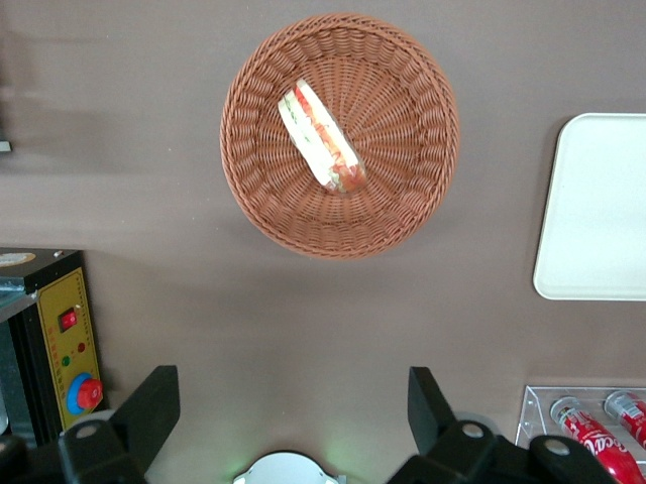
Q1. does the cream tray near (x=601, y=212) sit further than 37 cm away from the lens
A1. Yep.

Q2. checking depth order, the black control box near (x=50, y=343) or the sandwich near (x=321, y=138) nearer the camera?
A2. The sandwich.

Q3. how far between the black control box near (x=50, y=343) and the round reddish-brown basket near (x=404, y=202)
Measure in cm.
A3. 50.7 cm.

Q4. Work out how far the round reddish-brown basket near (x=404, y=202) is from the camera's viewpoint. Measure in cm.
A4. 53.0 cm.

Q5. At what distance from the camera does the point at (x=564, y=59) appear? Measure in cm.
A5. 50.0 cm.

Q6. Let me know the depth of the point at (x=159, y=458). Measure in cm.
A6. 69.9 cm.

